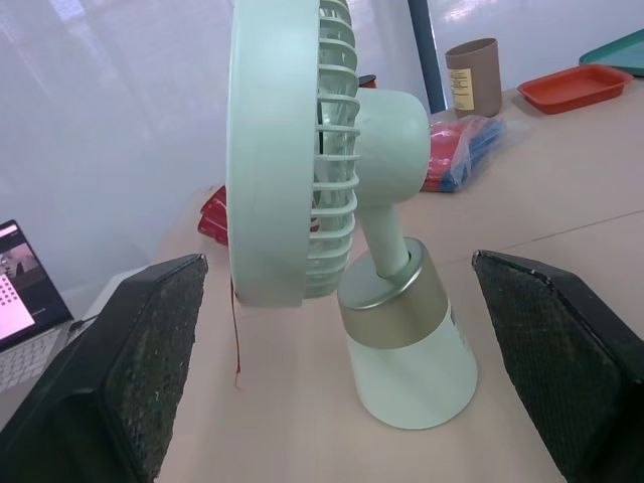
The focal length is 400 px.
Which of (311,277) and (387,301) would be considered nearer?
(311,277)

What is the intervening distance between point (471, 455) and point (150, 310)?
21.1cm

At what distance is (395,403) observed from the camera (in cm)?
22.7

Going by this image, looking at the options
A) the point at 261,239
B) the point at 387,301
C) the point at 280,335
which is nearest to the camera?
the point at 261,239

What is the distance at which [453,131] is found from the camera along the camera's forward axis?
496 millimetres

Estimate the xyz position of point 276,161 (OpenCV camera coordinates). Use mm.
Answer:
(-13, -21, 104)

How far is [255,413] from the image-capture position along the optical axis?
0.277m

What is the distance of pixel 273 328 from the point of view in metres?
0.340

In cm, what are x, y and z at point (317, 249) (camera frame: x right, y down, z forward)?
(-0.2, 0.3, 12.0)

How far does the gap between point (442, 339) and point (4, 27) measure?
3.085 ft

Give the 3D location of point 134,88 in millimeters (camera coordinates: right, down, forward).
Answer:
(-374, -298, 771)

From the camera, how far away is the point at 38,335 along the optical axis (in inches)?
27.68

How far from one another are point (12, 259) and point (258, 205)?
0.787m

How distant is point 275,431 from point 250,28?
24.3cm

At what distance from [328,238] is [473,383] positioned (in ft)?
0.581

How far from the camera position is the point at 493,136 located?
1.538 feet

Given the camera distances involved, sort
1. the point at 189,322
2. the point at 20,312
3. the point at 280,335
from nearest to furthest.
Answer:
the point at 189,322 < the point at 280,335 < the point at 20,312

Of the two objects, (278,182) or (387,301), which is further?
(387,301)

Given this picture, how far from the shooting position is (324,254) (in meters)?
0.121

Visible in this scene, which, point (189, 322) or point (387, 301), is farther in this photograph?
point (387, 301)

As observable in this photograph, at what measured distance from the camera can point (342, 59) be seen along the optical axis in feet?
0.374

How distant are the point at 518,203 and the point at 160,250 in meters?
0.456

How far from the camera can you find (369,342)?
0.694 feet
